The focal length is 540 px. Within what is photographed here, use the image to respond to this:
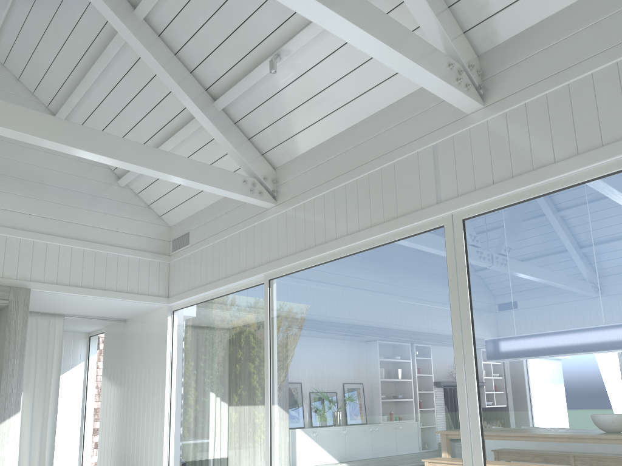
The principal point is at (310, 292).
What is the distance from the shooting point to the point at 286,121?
492 centimetres

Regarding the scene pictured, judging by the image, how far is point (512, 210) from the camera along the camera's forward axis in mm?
3437

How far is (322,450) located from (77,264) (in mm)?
3703

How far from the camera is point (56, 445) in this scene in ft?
28.1

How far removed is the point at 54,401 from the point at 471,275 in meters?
5.82

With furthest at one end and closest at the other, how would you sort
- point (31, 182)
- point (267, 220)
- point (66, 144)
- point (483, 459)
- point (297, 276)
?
point (31, 182) > point (267, 220) > point (297, 276) > point (66, 144) > point (483, 459)

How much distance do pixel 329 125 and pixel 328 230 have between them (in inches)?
36.7

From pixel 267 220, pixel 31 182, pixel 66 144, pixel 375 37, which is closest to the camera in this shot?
pixel 375 37

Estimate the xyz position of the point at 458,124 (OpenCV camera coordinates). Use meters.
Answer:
(1.05, -1.19, 3.79)

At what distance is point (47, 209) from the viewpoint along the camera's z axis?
6.11m

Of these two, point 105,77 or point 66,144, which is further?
point 105,77

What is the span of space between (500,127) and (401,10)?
1086 mm

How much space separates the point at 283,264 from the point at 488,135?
226 cm

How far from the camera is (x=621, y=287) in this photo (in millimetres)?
2899

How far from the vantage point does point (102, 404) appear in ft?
26.8

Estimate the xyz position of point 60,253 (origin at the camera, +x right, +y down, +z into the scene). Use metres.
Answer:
(-2.86, -0.43, 6.12)

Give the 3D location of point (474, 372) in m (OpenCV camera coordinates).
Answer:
(1.06, 0.53, 3.49)

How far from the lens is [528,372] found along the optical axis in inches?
127

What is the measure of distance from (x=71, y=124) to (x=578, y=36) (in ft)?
11.7

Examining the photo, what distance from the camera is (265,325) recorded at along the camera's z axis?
5276mm

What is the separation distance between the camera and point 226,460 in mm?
5618

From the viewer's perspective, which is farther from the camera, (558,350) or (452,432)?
(452,432)

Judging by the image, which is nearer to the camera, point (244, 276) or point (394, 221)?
point (394, 221)
